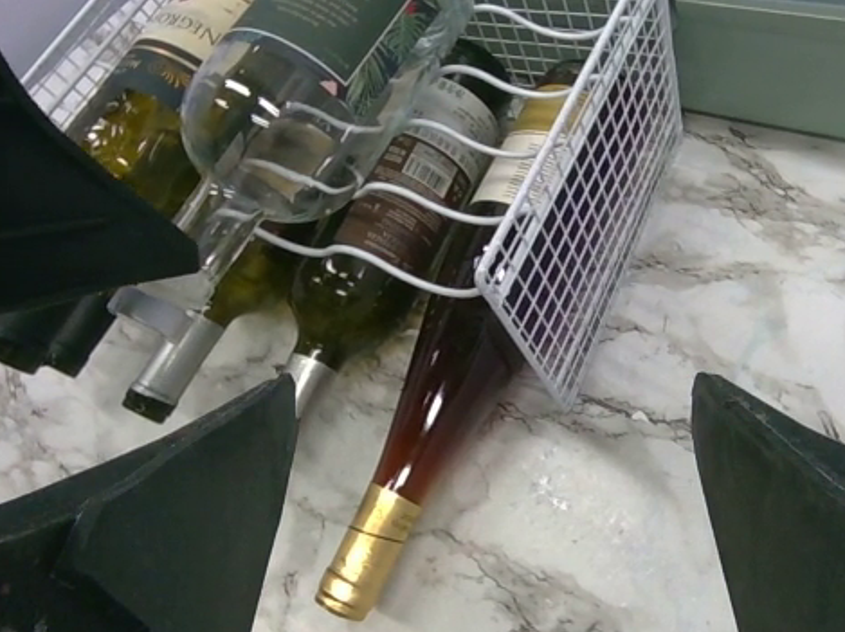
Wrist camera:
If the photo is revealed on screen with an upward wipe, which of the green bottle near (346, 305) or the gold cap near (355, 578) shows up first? the gold cap
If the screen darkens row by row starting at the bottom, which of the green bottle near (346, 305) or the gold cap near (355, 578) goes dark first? the gold cap
